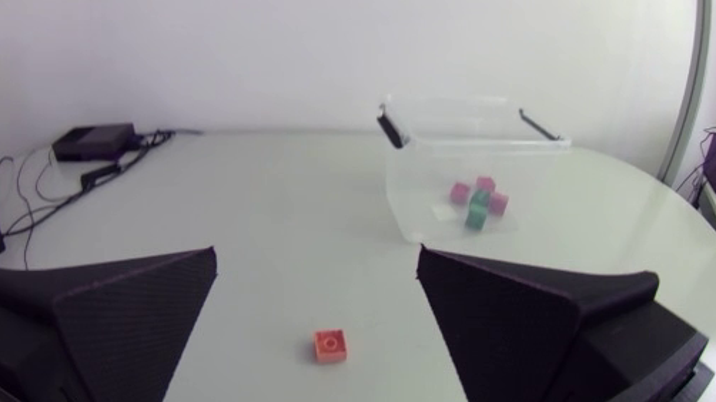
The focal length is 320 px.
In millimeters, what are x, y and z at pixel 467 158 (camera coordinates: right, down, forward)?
(141, -51, 396)

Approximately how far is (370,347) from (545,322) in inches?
12.87

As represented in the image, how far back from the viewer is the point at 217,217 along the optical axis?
508 millimetres

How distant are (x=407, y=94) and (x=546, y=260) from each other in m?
0.505

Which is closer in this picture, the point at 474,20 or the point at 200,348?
the point at 200,348

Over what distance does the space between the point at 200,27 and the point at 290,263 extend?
1.914ft

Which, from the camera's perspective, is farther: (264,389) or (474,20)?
(474,20)

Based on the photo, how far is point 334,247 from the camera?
47.6cm

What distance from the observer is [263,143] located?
735 millimetres

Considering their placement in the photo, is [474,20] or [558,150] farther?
[474,20]

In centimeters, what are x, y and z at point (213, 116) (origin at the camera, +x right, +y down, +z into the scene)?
(-37.0, -21.6, 75.0)

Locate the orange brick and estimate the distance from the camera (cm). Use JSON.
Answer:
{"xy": [330, 347], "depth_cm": 32.1}

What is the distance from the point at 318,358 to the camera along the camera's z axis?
0.313 metres

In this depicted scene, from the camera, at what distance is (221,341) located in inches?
12.89

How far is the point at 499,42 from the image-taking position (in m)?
0.694

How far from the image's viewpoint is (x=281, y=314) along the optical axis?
1.221ft

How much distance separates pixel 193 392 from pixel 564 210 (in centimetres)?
70.0

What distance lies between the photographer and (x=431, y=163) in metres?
0.390
